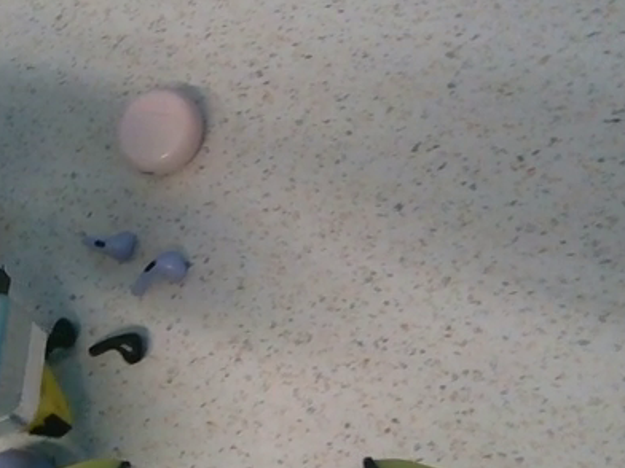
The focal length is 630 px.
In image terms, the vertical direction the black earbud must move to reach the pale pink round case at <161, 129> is up.
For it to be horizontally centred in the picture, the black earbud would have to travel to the right.
